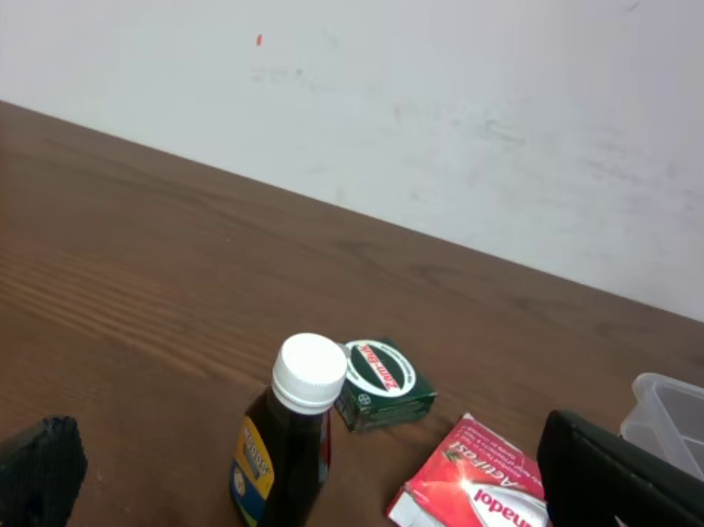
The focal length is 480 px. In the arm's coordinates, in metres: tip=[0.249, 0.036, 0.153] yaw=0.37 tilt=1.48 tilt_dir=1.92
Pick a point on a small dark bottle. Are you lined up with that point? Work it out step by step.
Small dark bottle: at (282, 452)
Spot straight below the gripper: below the picture
Offset right in the picture ≈ 0.018 m
Offset up in the picture ≈ 0.072 m
Picture right, in the arm's axes = (cos(yaw), sin(yaw)) = (cos(0.37), sin(0.37)) = (0.932, 0.362)
Picture up, in the arm's axes = (-sin(yaw), cos(yaw)) = (-0.362, 0.932)
Move = offset right · picture right + offset up · picture up = 0.018 · (0.932, 0.362) + 0.072 · (-0.362, 0.932) = (-0.009, 0.074) m
Target = tip + move = (0.249, 0.036) + (-0.009, 0.074) = (0.240, 0.110) m
Length of the move = √((-0.009)² + 0.074²) = 0.075 m
Lined up (within 0.02 m)? 0.075 ≥ 0.02, so no
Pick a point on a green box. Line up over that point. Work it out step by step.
Green box: at (387, 397)
Spot straight below the gripper: below the picture
Offset right in the picture ≈ 0.096 m
Offset up in the picture ≈ 0.161 m
Picture right, in the arm's axes = (cos(yaw), sin(yaw)) = (cos(0.37), sin(0.37)) = (0.932, 0.362)
Picture up, in the arm's axes = (-sin(yaw), cos(yaw)) = (-0.362, 0.932)
Move = offset right · picture right + offset up · picture up = 0.096 · (0.932, 0.362) + 0.161 · (-0.362, 0.932) = (0.031, 0.185) m
Target = tip + move = (0.249, 0.036) + (0.031, 0.185) = (0.280, 0.221) m
Length of the move = √(0.031² + 0.185²) = 0.188 m
Lined up before moving (within 0.02 m)? 0.188 ≥ 0.02, so no
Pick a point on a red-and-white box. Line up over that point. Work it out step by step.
Red-and-white box: at (472, 493)
Spot straight below the gripper: below the picture
Offset right in the picture ≈ 0.129 m
Offset up in the picture ≈ 0.092 m
Picture right, in the arm's axes = (cos(yaw), sin(yaw)) = (cos(0.37), sin(0.37)) = (0.932, 0.362)
Picture up, in the arm's axes = (-sin(yaw), cos(yaw)) = (-0.362, 0.932)
Move = offset right · picture right + offset up · picture up = 0.129 · (0.932, 0.362) + 0.092 · (-0.362, 0.932) = (0.087, 0.132) m
Target = tip + move = (0.249, 0.036) + (0.087, 0.132) = (0.336, 0.168) m
Length of the move = √(0.087² + 0.132²) = 0.158 m
Lined up before moving (within 0.02 m)? 0.158 ≥ 0.02, so no
